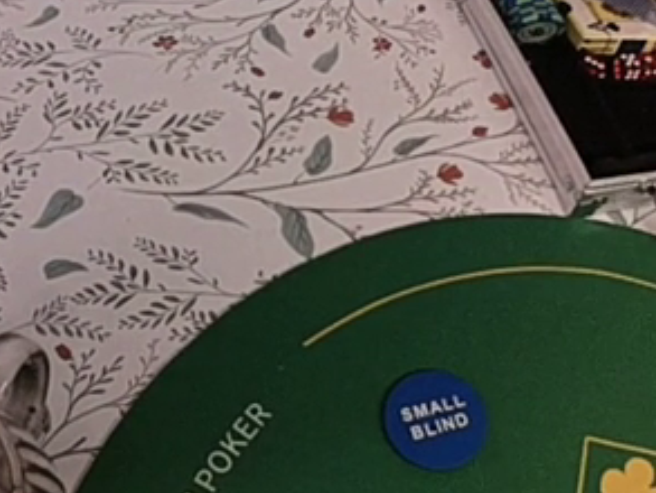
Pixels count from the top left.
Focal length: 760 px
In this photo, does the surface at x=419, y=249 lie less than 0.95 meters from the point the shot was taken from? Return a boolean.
True

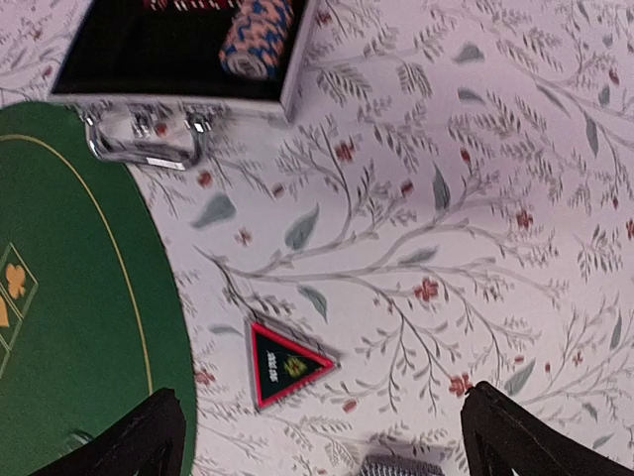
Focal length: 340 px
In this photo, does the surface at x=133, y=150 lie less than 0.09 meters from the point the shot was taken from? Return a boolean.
False

